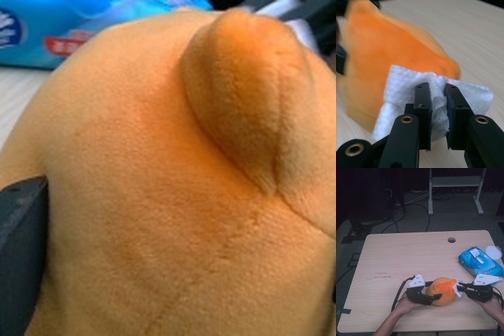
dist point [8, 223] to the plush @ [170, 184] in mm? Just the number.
29
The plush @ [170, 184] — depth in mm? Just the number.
74
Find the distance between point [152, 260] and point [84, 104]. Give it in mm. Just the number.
36
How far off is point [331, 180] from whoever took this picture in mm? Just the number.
77
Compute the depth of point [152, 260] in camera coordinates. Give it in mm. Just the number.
71
